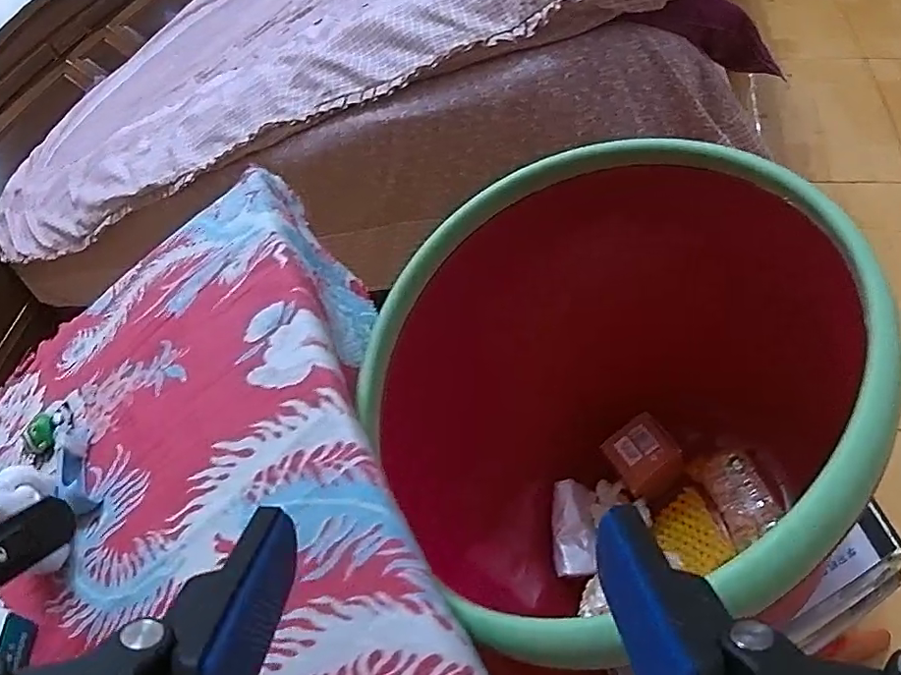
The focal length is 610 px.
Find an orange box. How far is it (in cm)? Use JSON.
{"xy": [639, 458], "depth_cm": 40.6}
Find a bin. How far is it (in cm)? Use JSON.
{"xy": [884, 358], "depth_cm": 15.4}
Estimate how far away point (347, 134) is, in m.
0.74
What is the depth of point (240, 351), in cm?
29.9
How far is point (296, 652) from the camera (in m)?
0.17
